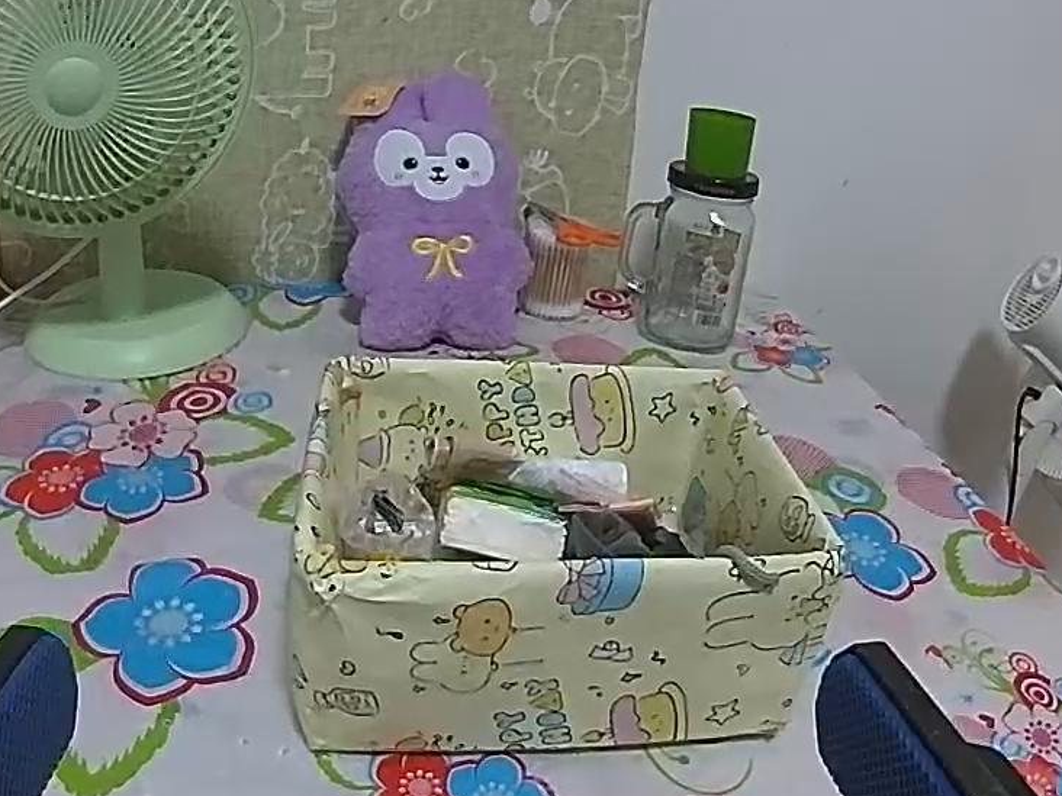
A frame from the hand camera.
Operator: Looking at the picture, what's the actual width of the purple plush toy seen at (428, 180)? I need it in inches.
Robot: The physical width of the purple plush toy seen at (428, 180) comes out to 5.0 inches.
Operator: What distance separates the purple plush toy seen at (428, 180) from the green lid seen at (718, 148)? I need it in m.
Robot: Going straight from the purple plush toy seen at (428, 180) to the green lid seen at (718, 148) covers 0.219 metres.
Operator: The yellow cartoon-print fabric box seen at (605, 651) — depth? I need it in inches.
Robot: The yellow cartoon-print fabric box seen at (605, 651) is at a depth of 11.8 inches.
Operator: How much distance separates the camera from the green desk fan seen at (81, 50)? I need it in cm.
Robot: From the viewpoint of this photo, the green desk fan seen at (81, 50) is 45.4 centimetres away.
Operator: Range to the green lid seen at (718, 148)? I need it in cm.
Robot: Along the camera's viewing axis, the green lid seen at (718, 148) is 62.8 centimetres out.
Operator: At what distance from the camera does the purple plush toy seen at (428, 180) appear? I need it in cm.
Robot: From the lens, the purple plush toy seen at (428, 180) is about 65.0 centimetres away.
